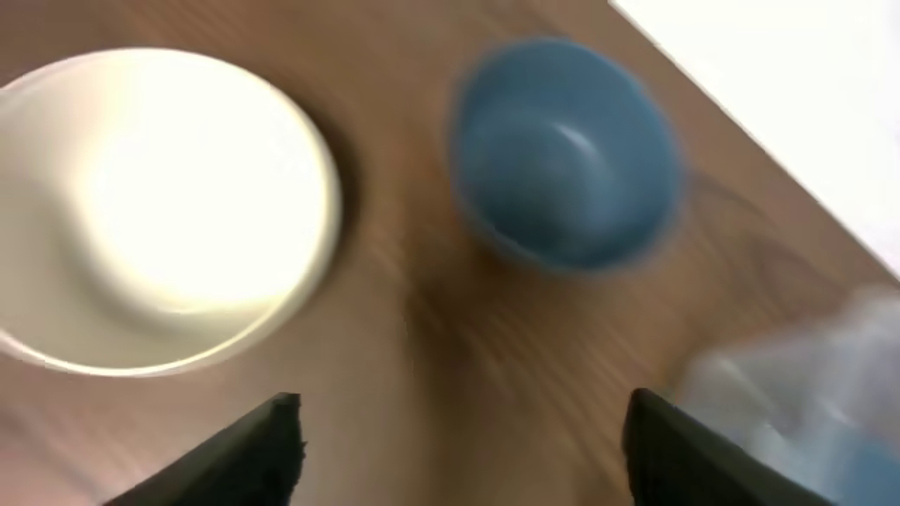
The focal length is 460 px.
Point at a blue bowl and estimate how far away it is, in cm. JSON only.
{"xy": [566, 155], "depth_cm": 37.0}
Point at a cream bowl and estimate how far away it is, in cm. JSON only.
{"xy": [155, 211], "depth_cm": 27.9}
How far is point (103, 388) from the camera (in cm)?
24.9
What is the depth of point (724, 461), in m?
0.064
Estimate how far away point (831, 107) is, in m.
0.376
